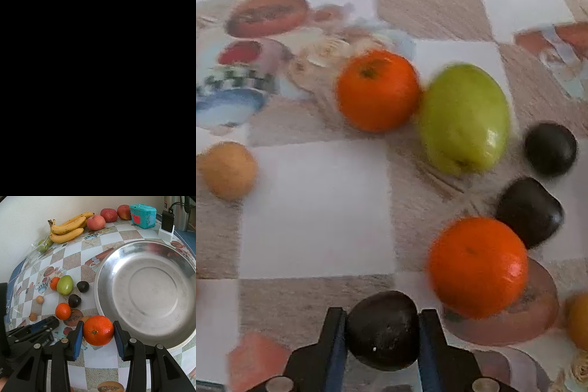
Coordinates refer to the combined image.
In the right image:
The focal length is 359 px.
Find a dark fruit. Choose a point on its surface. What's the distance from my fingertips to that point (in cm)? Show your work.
Where the fingertips would meet: pixel (376, 317), depth ≈ 13.1 cm
Dark fruit: pixel (383, 330), depth ≈ 11.2 cm
Ahead = object depth - fingertip depth = 11.2 - 13.1 = -1.9 cm
Right of the fingertips ≈ 0.2 cm
Down from the fingertips ≈ 0.0 cm
Distance = √(ahead² + right² + down²) = √((-1.9)² + 0.2² + 0.0²) = 1.9 cm
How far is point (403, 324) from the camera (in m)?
0.113
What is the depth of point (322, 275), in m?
0.144
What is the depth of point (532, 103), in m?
0.167
